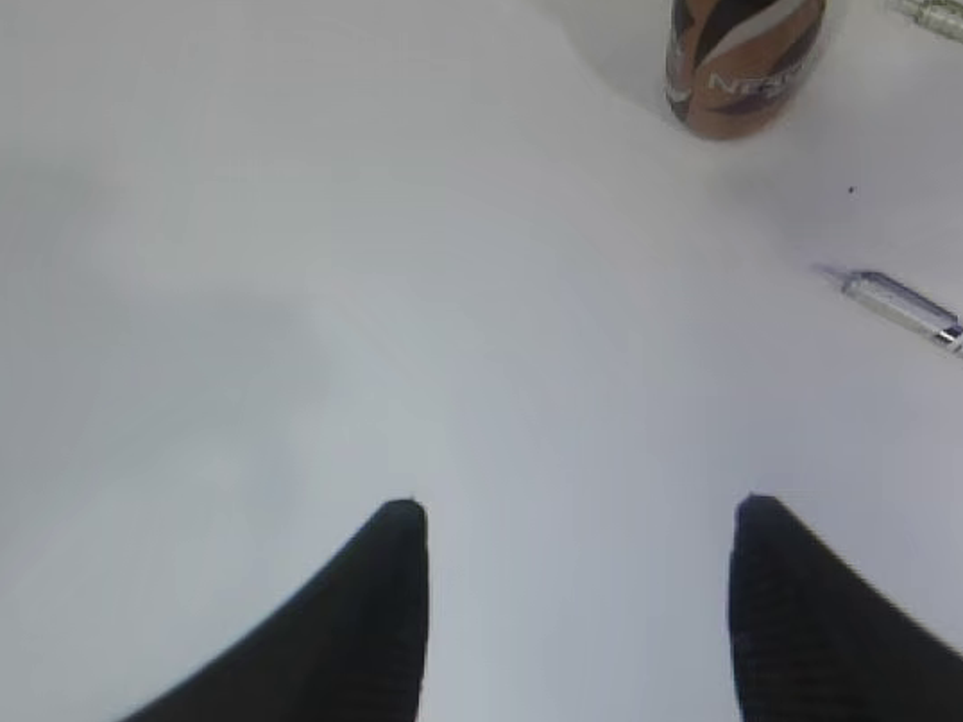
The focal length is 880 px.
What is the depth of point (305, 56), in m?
0.421
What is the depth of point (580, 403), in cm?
38.5
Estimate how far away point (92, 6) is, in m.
0.431
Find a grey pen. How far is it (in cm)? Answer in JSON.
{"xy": [892, 300], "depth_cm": 37.8}
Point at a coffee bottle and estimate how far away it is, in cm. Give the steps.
Position in the image: (749, 8)
Endpoints: (673, 21), (815, 39)
Span in pixels = √((815 - 673)² + (39 - 21)²) = 143 px
Actual span ≈ 5.3 cm
Depth = focal length × actual span / span in pixels = 880 × 5.3 / 143 = 32.6 cm
